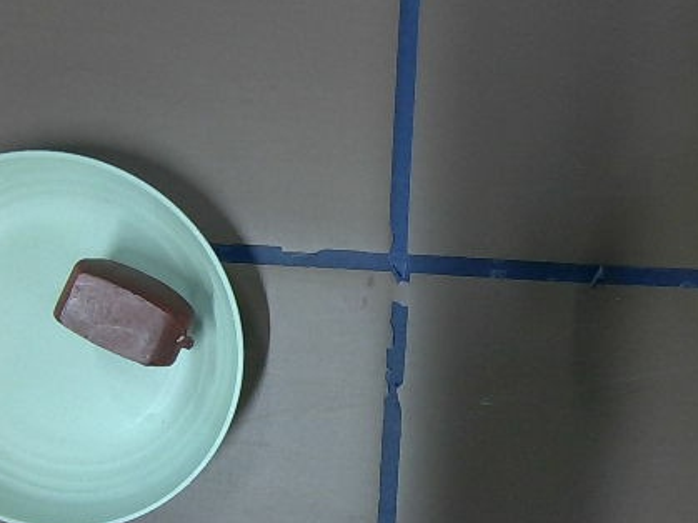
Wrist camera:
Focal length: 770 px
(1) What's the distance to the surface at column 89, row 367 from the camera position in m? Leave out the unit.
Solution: 0.435
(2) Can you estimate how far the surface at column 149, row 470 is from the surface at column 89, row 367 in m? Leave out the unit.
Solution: 0.065
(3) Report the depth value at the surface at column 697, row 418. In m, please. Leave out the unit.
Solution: 0.403
